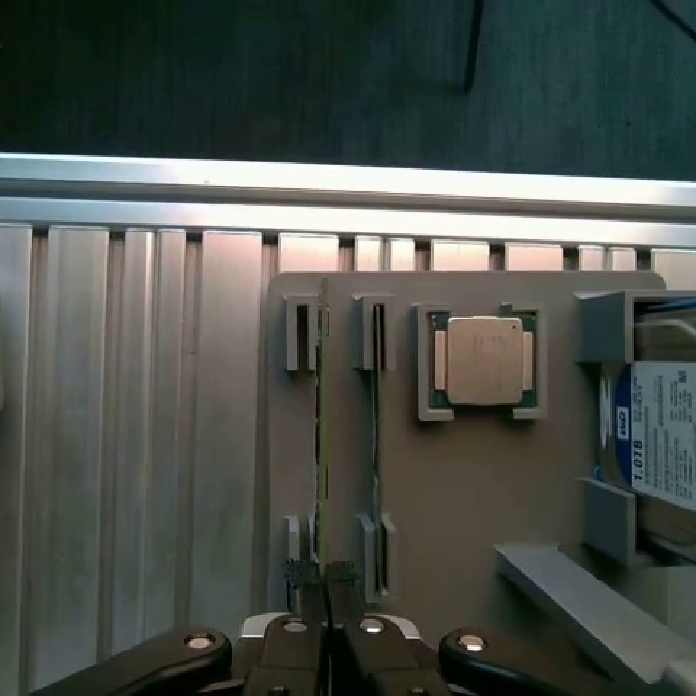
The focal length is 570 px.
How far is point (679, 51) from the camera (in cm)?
121.0
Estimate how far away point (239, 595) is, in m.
0.294
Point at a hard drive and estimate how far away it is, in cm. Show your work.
Position in the image: (680, 448)
Edge pixels: (680, 300), (680, 556)
Size in pixels = 556 - 300 = 256 px
Real size: about 10.5 cm
Depth = focal length * real size / size in pixels = 570 * 10.5 / 256 = 23.4 cm
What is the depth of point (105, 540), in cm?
29.4
